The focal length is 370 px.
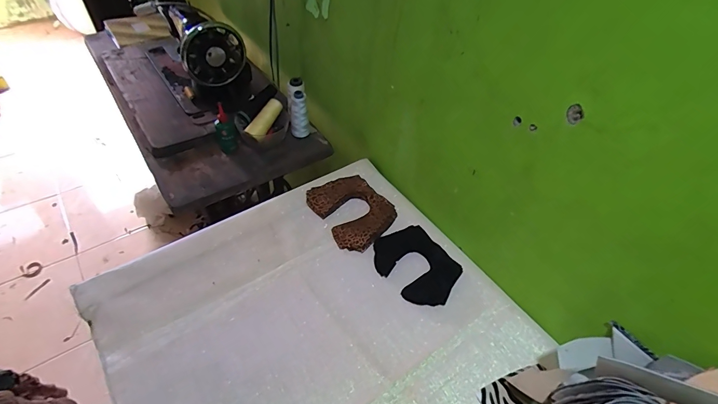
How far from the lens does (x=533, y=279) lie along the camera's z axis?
0.600 metres

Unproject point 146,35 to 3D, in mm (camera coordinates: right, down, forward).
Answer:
(-676, -530, 1164)

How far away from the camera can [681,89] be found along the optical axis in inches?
14.31

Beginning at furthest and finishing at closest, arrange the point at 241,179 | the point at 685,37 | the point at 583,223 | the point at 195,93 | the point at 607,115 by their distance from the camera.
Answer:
the point at 195,93, the point at 241,179, the point at 583,223, the point at 607,115, the point at 685,37

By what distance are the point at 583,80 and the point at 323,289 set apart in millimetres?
480

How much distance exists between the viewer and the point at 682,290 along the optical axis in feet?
1.385

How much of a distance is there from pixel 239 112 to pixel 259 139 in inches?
3.01

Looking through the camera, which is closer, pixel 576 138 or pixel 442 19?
pixel 576 138

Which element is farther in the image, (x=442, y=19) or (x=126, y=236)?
(x=126, y=236)

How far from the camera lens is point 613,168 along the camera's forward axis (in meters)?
0.443

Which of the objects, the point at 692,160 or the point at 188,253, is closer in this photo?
the point at 692,160

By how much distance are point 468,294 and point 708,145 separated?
38.2 centimetres

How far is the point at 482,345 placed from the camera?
0.586m

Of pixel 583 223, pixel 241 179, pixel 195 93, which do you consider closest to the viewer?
pixel 583 223

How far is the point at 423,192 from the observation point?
0.740 meters

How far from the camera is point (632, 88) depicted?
391 mm

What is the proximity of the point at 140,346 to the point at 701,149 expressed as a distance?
2.453ft

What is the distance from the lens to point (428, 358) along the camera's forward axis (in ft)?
1.857

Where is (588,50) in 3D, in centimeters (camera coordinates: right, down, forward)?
(24.5, -16.1, 40.0)

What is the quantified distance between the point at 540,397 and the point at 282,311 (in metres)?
0.394

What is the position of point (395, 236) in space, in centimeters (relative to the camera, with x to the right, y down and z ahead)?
(7.0, 6.7, 71.4)

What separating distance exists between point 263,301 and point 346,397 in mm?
204

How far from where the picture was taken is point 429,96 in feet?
2.045
